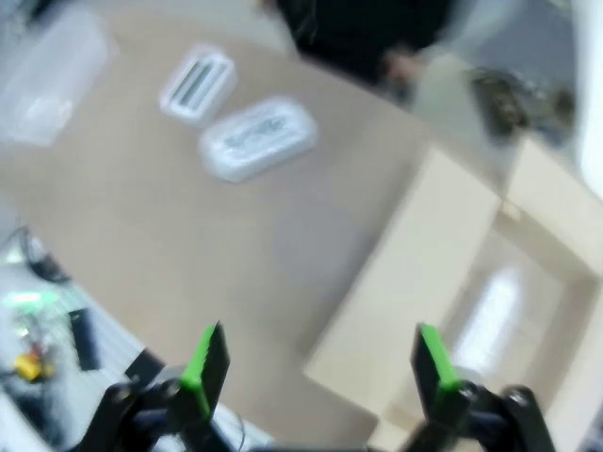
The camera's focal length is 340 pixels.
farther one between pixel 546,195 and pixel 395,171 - Pixel 395,171.
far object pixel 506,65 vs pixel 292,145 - Pixel 506,65.
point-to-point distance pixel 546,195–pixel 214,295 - 21.8 in.
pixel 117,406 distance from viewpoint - 3.3 in.
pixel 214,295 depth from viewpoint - 21.4 in.
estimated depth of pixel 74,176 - 23.5 in.
